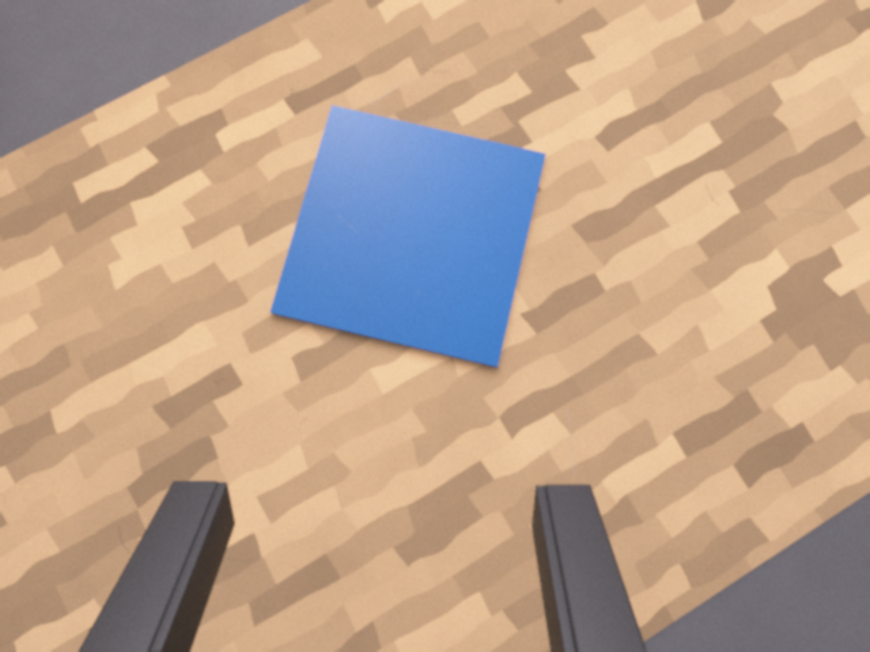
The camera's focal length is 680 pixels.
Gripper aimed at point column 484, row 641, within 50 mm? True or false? False.
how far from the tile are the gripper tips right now ~131 mm.
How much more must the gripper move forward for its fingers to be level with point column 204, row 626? ~46 mm.
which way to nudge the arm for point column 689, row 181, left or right Right.
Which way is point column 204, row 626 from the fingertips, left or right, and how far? Left: 63 mm.
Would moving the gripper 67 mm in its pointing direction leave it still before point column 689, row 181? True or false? True.
